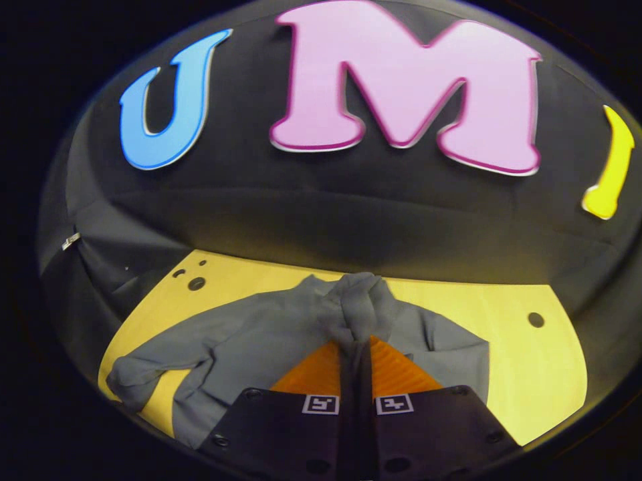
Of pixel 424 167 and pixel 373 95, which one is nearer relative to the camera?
pixel 373 95

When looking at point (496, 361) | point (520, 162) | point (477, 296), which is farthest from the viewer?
point (477, 296)

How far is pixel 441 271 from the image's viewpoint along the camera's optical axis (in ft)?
1.24

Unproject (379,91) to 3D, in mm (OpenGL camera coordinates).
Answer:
(53, 176, -165)

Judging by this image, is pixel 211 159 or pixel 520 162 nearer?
pixel 520 162

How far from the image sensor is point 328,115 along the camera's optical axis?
202 mm

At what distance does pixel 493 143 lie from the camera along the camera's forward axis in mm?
166

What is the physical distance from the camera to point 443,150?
200mm

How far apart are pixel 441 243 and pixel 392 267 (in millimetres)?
116

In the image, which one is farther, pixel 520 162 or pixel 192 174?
pixel 192 174

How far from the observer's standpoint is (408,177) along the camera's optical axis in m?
0.24

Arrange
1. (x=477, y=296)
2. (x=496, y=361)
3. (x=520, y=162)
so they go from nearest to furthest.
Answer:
1. (x=520, y=162)
2. (x=496, y=361)
3. (x=477, y=296)

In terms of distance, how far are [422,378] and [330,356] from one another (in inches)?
2.17

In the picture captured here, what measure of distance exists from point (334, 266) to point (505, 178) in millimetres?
367

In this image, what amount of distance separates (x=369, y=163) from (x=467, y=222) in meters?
0.19

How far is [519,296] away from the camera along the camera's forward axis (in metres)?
0.31

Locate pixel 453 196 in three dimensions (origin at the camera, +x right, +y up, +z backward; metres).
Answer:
(0.180, 0.071, -0.248)

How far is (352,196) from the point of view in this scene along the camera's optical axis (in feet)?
0.95

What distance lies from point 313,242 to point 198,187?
0.818 feet

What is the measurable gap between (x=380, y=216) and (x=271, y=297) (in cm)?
20.3

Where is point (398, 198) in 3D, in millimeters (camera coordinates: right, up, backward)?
(106, 67, -275)

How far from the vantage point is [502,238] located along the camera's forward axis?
279mm

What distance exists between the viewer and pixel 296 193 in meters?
0.31
